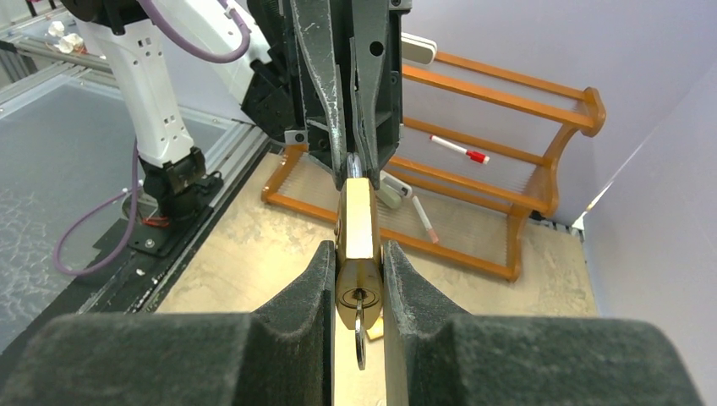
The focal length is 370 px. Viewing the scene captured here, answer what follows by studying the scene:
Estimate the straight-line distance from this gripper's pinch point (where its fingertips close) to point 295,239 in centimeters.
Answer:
53.3

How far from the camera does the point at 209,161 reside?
76.7cm

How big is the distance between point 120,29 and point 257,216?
1.200ft

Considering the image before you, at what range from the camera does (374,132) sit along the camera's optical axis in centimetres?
17.8

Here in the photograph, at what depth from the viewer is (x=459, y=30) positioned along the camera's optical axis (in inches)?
24.29

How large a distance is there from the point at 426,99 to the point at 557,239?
0.40 m

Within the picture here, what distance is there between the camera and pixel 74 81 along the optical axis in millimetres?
880

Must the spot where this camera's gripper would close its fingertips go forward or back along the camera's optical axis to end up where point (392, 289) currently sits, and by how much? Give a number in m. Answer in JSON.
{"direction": "back", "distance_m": 0.056}

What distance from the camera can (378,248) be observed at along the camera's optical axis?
124 mm

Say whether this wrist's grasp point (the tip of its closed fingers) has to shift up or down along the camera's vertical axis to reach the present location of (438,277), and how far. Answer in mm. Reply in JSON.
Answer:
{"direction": "down", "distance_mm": 107}

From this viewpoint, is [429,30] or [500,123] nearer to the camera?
[429,30]

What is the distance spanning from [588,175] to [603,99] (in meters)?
0.17

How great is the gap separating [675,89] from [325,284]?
2.499 ft

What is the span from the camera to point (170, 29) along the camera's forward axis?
1.119 ft

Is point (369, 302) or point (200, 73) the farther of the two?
point (200, 73)

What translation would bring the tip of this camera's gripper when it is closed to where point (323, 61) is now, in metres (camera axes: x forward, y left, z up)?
(0.042, 0.020, 0.093)

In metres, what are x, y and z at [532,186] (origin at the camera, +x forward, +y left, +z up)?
(0.668, -0.305, 0.041)

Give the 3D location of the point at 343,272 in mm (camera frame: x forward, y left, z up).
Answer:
(121, 7, -21)

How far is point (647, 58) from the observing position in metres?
0.58

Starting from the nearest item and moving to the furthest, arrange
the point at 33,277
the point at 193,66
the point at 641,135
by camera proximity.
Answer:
the point at 33,277 < the point at 641,135 < the point at 193,66

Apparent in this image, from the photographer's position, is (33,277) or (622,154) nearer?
(33,277)

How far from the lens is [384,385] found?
514mm

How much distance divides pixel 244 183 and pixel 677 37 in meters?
0.78

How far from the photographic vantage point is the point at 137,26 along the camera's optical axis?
418 millimetres

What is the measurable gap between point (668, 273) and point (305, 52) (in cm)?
61.6

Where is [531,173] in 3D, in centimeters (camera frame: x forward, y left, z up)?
(68.4, -31.1, 6.6)

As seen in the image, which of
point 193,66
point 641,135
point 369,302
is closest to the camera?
point 369,302
